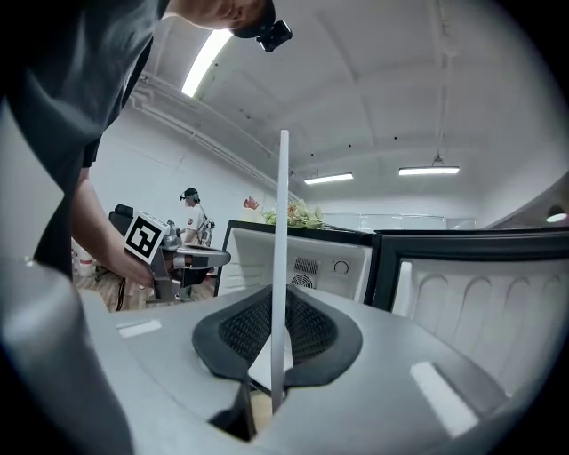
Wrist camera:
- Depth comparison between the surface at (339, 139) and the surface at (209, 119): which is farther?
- the surface at (339, 139)
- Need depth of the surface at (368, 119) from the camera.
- about 2.15 m
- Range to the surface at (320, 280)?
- about 0.44 m
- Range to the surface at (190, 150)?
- about 2.37 m
